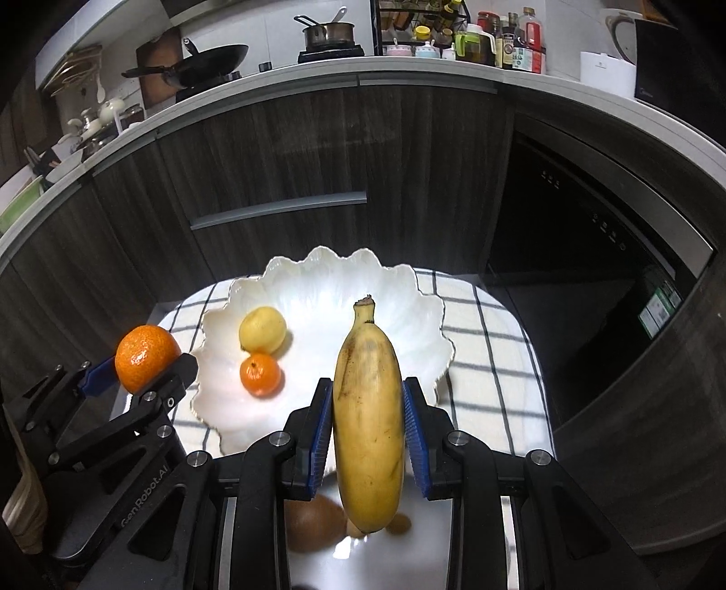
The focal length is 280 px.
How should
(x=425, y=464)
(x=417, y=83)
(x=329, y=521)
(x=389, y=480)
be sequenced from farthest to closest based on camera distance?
(x=417, y=83) → (x=329, y=521) → (x=389, y=480) → (x=425, y=464)

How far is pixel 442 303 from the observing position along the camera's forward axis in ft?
0.946

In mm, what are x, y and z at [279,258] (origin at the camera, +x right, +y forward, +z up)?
(-119, 362, 72)

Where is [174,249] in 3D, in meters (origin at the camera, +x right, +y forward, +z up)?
(-0.700, 0.826, 0.227)

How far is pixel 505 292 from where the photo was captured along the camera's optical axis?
2.609 feet

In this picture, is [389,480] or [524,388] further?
[524,388]

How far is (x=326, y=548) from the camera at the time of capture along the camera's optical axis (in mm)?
190

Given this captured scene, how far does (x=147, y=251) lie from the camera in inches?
31.84

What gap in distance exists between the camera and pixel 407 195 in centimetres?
75.5

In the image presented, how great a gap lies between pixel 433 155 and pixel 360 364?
73.4 centimetres

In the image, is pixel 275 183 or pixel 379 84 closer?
pixel 379 84

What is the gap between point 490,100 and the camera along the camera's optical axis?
1.710 feet

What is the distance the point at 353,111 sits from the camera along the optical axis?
564 millimetres

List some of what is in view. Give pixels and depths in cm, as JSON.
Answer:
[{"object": "checked cloth", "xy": [495, 345], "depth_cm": 33.3}, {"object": "yellow fruit", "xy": [263, 329], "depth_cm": 30.2}, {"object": "white scalloped bowl", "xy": [395, 295], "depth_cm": 34.4}, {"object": "smaller mandarin", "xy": [260, 374], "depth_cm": 28.1}]

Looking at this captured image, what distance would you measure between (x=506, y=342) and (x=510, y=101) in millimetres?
642

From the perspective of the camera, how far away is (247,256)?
2.900 ft

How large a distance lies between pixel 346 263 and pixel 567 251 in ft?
1.493
